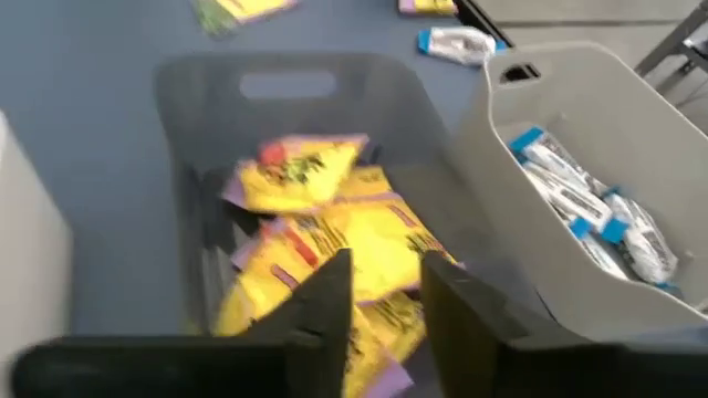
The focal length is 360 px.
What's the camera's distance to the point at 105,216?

Approximately 20.6 cm.

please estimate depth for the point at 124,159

Estimated at 22.8 cm.

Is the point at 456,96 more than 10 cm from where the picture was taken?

yes

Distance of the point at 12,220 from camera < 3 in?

no

